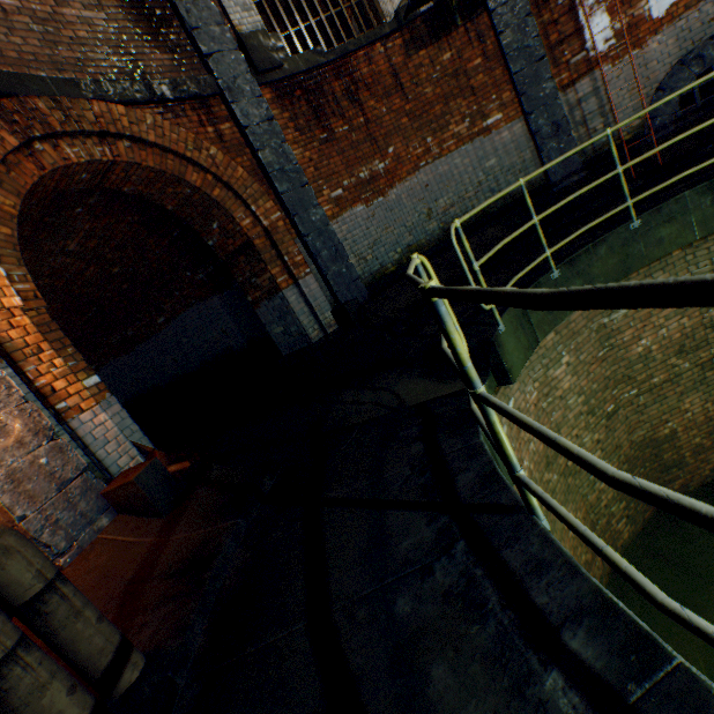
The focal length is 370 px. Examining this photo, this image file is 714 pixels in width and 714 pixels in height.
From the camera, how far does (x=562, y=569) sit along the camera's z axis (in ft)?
4.85

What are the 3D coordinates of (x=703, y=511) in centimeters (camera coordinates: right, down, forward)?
(69, 31, 73)

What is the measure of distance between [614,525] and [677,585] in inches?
102

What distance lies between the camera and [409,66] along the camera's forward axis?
7477mm

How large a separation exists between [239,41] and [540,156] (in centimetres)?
618

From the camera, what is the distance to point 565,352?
18.0 feet

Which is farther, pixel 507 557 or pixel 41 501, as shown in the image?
pixel 41 501

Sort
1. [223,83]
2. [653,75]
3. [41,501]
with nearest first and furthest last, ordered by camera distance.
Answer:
1. [41,501]
2. [223,83]
3. [653,75]

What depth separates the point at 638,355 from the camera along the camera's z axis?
5.92 meters

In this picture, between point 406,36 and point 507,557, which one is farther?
point 406,36

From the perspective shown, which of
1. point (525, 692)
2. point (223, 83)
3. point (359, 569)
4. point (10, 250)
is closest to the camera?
point (525, 692)

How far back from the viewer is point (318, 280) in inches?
275

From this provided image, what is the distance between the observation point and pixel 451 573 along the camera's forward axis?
1704 millimetres

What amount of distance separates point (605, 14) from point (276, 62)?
6.24 metres

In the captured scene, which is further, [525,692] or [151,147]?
[151,147]

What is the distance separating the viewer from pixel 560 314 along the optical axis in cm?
503

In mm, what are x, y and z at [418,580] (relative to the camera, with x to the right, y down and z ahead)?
(296, 1071, 1756)

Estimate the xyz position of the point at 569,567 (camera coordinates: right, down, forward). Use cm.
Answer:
(85, 84, 147)

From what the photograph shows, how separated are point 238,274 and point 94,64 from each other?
3292mm

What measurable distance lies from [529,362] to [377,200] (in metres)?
4.57

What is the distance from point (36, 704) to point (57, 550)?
1.68 metres

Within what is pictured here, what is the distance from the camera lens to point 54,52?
469cm

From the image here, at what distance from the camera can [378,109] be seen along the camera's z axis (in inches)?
294
